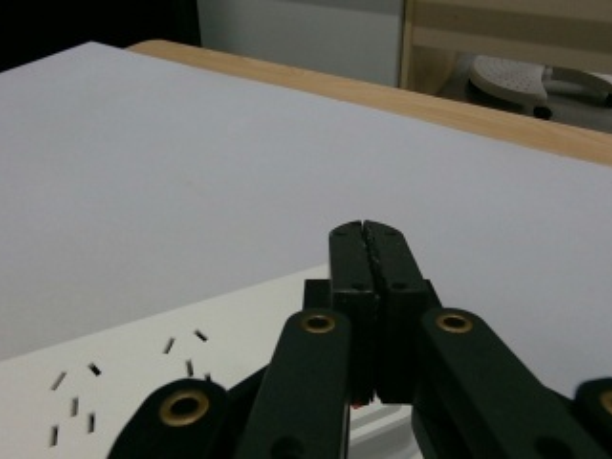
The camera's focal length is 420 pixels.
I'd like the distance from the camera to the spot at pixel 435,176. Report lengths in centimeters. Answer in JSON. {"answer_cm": 29.9}
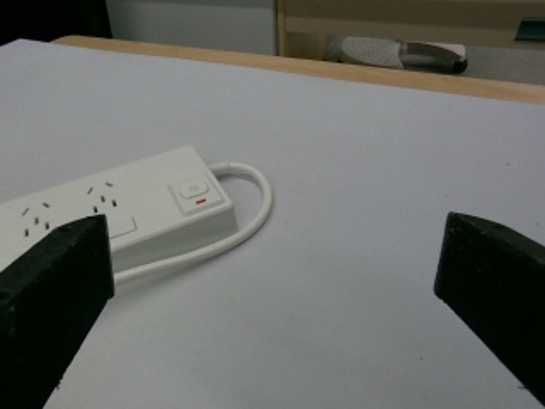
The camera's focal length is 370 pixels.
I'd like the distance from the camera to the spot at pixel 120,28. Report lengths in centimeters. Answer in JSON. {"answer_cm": 162.5}
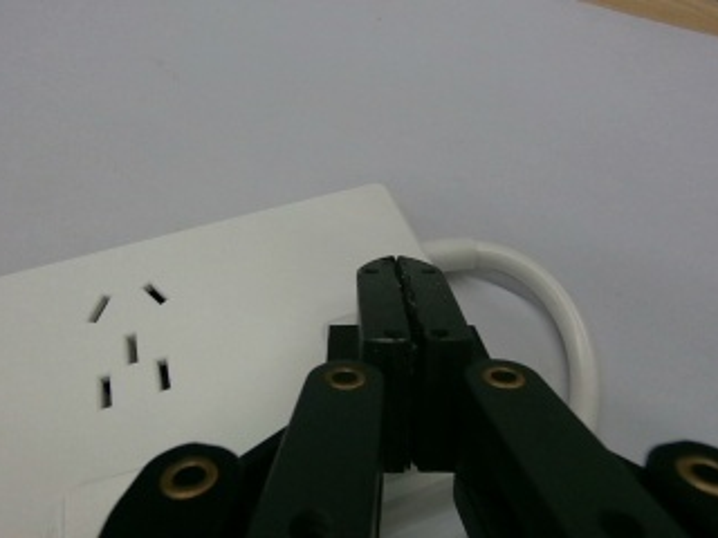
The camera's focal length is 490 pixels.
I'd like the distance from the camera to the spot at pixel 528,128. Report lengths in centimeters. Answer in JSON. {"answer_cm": 20.1}
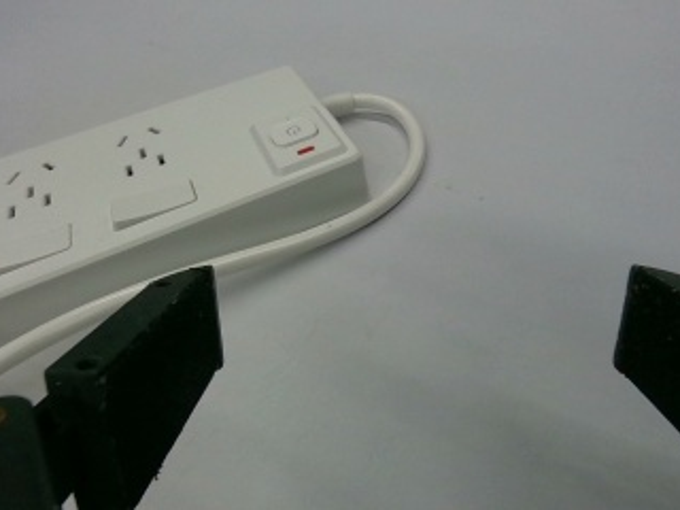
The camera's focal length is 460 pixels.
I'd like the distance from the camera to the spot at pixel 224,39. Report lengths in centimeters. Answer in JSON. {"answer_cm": 31.1}
